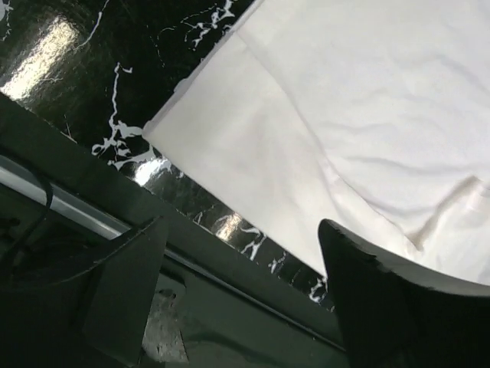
From the viewpoint of this photo, the white cloth at (339, 110) is 11.5 inches away.
The left/right gap between the gripper fingers and the white cloth at (339, 110) measures 3.6 inches to the right.
